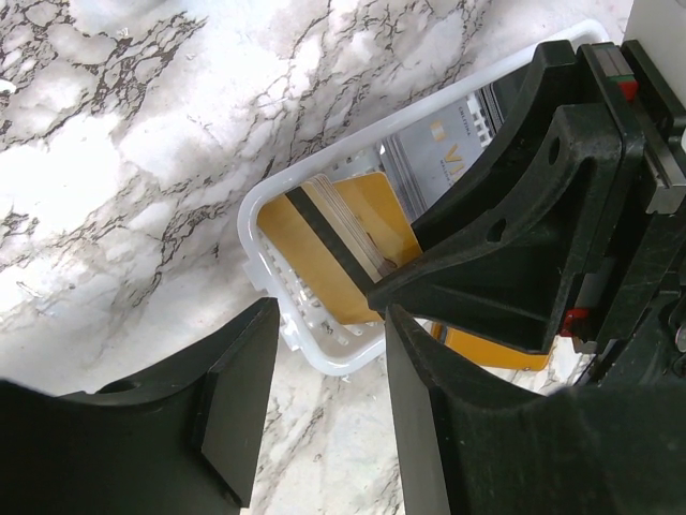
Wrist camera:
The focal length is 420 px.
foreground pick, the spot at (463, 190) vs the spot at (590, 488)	The spot at (590, 488)
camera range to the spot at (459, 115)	0.25 m
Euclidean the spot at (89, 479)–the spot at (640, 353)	0.47 m
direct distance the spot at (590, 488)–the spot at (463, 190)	0.15 m
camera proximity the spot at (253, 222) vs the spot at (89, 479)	The spot at (89, 479)
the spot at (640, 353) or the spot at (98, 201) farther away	The spot at (640, 353)
